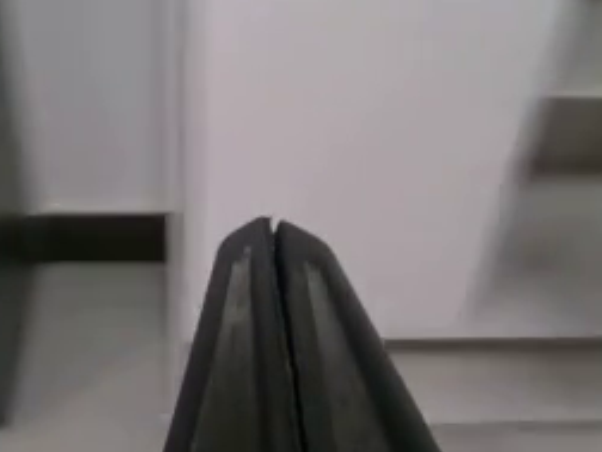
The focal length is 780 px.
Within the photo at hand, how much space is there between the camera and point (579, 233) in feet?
2.261

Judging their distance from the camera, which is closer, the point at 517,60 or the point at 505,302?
the point at 517,60

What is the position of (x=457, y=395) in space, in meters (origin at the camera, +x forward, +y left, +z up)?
(0.656, -0.127, -0.142)

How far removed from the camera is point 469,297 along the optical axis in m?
0.568

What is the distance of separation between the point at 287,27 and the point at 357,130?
78mm

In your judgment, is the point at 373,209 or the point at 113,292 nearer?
the point at 373,209

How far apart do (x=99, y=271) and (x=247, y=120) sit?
378 mm

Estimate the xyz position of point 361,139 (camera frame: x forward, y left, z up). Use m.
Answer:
(0.473, -0.034, 0.050)

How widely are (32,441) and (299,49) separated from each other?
1.274 ft

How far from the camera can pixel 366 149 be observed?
1.566 feet

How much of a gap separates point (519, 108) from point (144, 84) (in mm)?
336

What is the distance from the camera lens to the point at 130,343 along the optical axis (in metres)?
0.703

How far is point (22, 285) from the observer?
26.98 inches

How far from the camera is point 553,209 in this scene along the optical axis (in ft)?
2.334

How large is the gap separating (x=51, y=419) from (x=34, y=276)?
0.585 feet

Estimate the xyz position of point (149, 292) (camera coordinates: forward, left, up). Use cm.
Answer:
(75.9, 15.2, -6.7)

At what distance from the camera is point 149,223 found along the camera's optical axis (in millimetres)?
770

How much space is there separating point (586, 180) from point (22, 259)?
0.521 metres

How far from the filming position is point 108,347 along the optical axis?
0.695m

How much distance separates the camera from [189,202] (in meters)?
0.491
